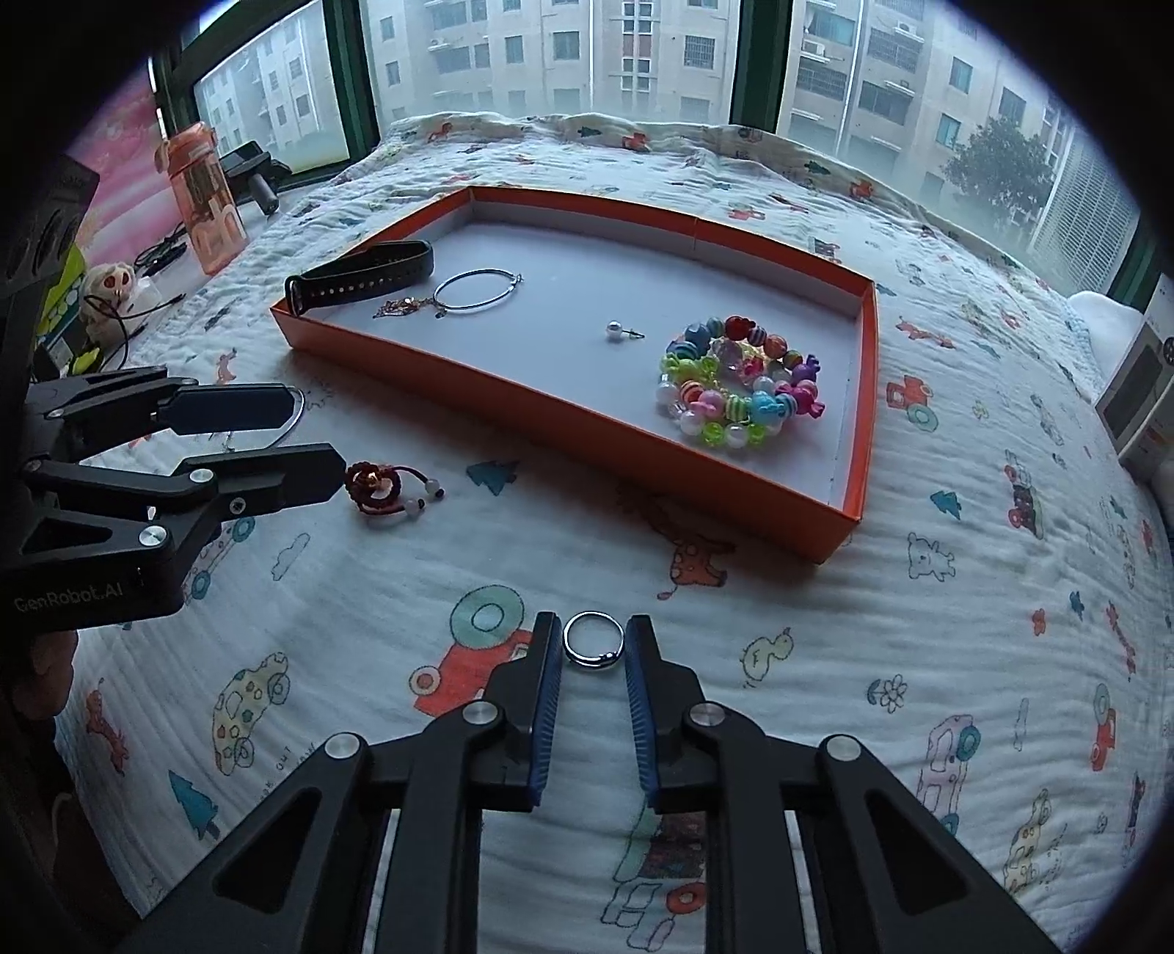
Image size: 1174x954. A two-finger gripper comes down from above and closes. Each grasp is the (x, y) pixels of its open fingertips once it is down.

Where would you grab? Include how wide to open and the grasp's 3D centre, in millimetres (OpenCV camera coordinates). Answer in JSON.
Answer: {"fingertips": [[682, 335], [792, 456]], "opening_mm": 82, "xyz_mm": [62, -51, 182]}

